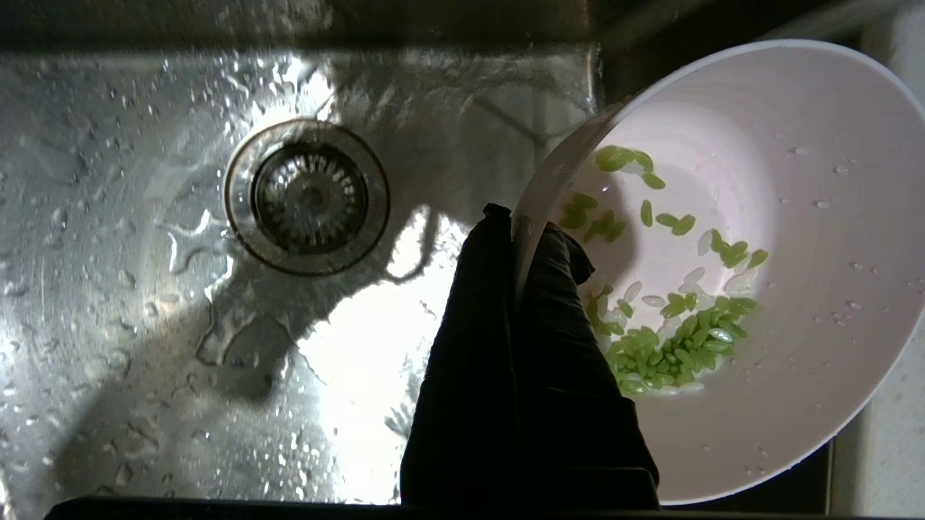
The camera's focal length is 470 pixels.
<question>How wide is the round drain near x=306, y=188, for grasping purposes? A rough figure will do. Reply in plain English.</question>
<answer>Somewhere near 0.12 meters.</answer>
